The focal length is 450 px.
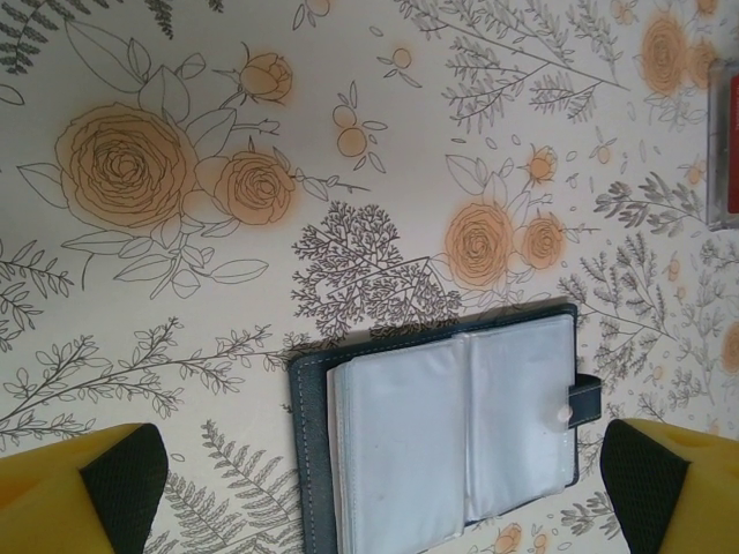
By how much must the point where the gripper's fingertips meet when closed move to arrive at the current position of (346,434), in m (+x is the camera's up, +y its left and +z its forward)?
(-0.028, 0.012, 0.084)

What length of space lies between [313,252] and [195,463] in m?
0.089

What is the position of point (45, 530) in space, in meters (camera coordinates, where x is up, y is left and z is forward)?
(-0.035, 0.046, 0.062)

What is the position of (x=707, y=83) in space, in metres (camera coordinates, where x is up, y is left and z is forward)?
(0.124, -0.213, 0.284)

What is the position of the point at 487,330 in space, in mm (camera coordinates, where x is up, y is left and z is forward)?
(-25, -53, 209)

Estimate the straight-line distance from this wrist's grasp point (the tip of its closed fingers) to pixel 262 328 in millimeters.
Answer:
89

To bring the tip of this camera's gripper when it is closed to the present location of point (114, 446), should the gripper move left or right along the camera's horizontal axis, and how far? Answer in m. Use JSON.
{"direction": "left", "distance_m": 0.047}

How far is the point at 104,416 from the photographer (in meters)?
0.148

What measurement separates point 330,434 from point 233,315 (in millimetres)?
60

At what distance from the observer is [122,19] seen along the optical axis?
139mm

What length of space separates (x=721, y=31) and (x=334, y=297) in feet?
1.006

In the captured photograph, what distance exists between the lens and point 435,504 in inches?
7.95

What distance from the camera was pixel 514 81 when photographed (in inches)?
8.36

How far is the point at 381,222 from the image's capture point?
0.188m

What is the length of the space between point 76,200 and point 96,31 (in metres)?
0.052

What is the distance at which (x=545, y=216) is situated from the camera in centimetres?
23.0

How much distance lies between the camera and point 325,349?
18.2cm

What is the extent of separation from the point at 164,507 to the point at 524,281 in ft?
0.606

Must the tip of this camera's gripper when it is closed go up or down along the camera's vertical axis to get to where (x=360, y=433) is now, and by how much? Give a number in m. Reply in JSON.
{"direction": "down", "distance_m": 0.028}

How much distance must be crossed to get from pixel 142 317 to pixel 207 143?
0.063 metres

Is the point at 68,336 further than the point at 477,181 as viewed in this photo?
No

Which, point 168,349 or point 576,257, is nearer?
point 168,349

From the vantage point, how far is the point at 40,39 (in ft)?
0.430

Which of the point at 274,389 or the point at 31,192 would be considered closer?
the point at 31,192

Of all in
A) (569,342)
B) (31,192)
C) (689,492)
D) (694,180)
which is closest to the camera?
(689,492)

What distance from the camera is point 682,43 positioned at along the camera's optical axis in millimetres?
268

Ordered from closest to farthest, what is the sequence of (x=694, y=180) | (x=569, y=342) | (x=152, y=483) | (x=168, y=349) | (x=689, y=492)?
(x=689, y=492)
(x=152, y=483)
(x=168, y=349)
(x=569, y=342)
(x=694, y=180)
